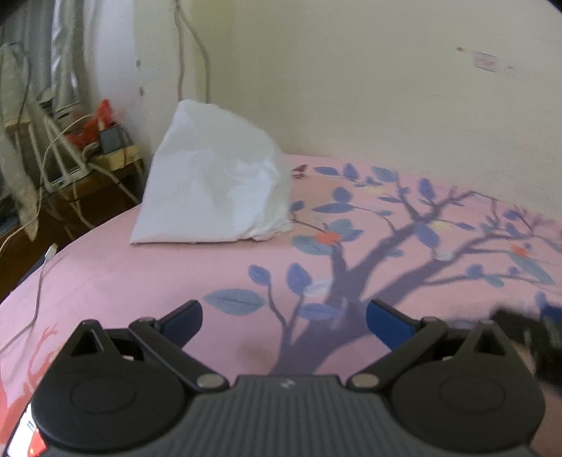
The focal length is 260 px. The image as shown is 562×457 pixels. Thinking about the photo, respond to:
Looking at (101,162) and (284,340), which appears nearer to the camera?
(284,340)

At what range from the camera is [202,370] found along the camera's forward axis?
0.064m

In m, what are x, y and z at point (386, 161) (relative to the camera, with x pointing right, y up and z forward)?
(0.165, 0.136, 0.400)

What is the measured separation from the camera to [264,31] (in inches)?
14.53

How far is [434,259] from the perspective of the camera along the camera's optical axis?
211 mm

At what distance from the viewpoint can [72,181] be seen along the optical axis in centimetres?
41.3

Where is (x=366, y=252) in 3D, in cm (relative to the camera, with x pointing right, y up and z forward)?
(7.0, -0.7, 22.6)

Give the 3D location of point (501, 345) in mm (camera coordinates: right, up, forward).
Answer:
(76, -36, 65)

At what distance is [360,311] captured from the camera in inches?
6.80

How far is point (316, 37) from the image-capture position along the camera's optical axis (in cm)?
33.4

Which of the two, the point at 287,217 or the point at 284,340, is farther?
the point at 287,217

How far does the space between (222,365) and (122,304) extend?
11.7 centimetres

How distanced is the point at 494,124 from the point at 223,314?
41.2cm

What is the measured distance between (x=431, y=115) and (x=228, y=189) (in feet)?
1.010

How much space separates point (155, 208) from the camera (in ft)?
0.911

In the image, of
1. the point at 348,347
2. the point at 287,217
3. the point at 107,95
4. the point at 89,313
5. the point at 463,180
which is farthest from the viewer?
the point at 107,95

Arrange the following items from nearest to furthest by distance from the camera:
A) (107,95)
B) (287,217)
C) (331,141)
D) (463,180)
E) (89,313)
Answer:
(89,313) < (287,217) < (463,180) < (331,141) < (107,95)

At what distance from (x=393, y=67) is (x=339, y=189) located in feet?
0.695

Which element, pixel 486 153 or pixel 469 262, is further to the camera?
pixel 486 153

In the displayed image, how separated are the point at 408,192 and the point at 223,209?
0.237 meters

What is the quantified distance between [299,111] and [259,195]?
257 mm

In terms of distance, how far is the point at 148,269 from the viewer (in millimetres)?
232

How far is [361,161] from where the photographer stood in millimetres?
426
